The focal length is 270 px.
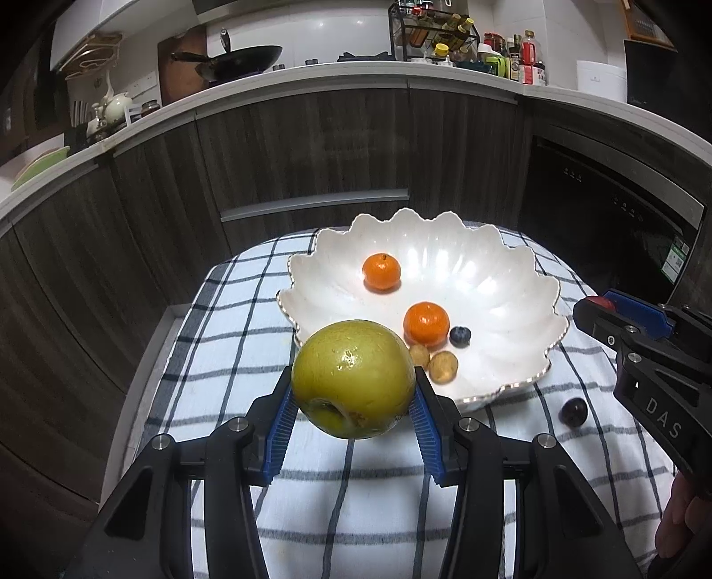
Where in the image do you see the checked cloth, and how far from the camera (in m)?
(232, 356), 0.269 m

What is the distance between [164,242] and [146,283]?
19.1 centimetres

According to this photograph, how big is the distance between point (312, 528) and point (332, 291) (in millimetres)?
241

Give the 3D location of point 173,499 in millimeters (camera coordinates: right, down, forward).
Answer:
(-46, 50, 45)

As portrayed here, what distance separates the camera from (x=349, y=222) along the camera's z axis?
0.810 metres

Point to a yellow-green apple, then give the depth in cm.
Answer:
(354, 379), 8.5 cm

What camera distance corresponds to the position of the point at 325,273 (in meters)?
0.315

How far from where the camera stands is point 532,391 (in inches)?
8.34

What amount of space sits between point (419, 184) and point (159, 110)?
0.807 m

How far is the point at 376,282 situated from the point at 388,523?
247 mm

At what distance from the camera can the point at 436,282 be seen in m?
0.336

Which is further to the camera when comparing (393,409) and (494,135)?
(494,135)

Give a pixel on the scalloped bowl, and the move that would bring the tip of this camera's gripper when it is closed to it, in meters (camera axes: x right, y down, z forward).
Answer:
(512, 356), offset (0.153, 0.016, 0.094)

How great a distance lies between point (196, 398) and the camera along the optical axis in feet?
0.748

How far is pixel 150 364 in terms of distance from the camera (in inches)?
31.67

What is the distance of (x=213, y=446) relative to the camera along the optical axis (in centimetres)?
6.1

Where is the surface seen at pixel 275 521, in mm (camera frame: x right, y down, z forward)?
(-57, 160, 148)

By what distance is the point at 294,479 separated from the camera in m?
0.176

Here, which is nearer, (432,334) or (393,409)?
(393,409)

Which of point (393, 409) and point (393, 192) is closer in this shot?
point (393, 409)
